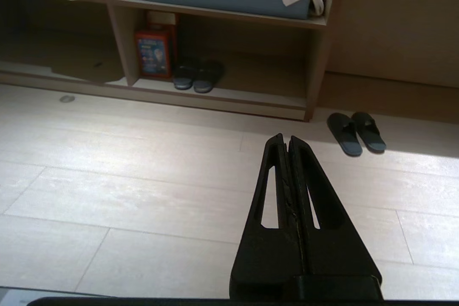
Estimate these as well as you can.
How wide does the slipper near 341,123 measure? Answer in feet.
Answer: 0.3 feet
